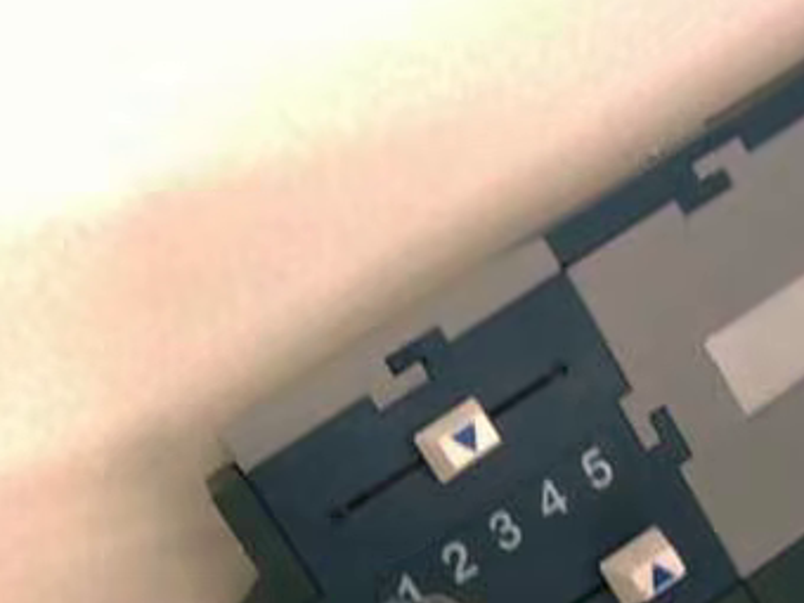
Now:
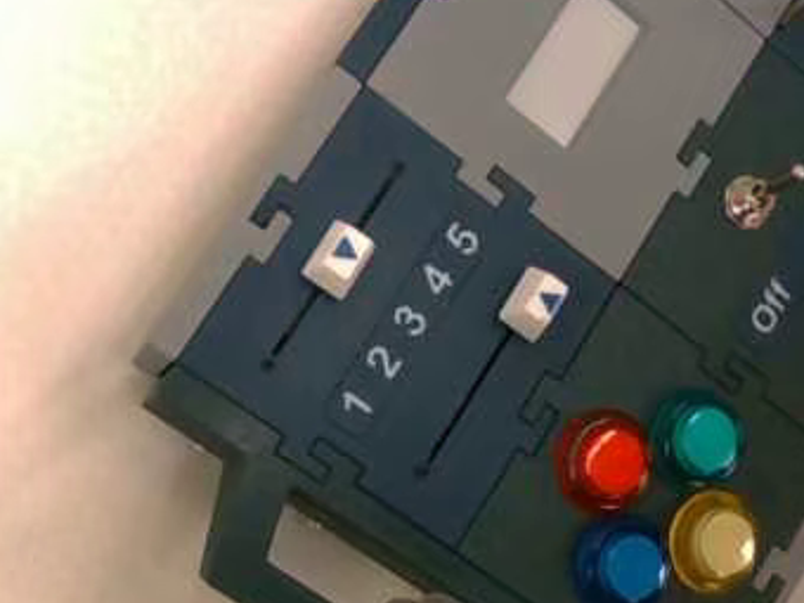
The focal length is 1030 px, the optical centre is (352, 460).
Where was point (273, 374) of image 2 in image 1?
[338, 527]
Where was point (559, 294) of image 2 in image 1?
[673, 573]
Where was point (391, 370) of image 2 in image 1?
[463, 574]
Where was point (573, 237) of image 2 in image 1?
[713, 514]
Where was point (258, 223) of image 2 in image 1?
[392, 367]
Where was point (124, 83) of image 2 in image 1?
[330, 155]
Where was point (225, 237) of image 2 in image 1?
[350, 364]
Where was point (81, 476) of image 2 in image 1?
[116, 520]
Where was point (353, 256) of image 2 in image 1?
[472, 446]
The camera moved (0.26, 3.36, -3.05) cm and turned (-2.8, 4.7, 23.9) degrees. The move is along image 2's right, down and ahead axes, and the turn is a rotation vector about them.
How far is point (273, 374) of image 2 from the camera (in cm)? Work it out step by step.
In image 1: (338, 527)
Lens distortion: small
With the camera's turn undone = (338, 527) rotated by (2.8, -4.7, -23.9) degrees = (274, 495)
Disparity in y = 495 - 374 = 121 px
Pixels from centre = 495 - 460 = 35 px
Depth = (focal length * move down - pixels from centre * move ahead) / disparity = (1030 * 3.36 - 35 * (-3.05)) / 121 = (3460.8 - (-106.75)) / 121 = 3567.55 / 121 = 29.5 cm
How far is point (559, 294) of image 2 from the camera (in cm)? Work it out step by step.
In image 1: (673, 573)
Lens distortion: small
With the camera's turn undone = (673, 573) rotated by (2.8, -4.7, -23.9) degrees = (592, 403)
Disparity in y = 403 - 294 = 109 px
Pixels from centre = 403 - 460 = -57 px
Depth = (focal length * move down - pixels from centre * move ahead) / disparity = (1030 * 3.36 - (-57) * (-3.05)) / 109 = (3460.8 - 173.85) / 109 = 3286.95 / 109 = 30.2 cm
